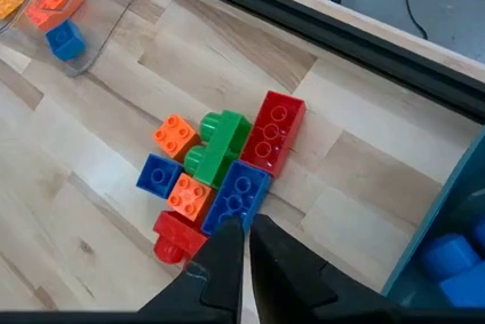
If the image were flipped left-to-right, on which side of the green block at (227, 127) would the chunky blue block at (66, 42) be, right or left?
right
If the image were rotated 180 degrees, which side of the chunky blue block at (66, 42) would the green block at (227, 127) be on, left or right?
left
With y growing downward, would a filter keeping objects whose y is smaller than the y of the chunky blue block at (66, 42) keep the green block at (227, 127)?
no
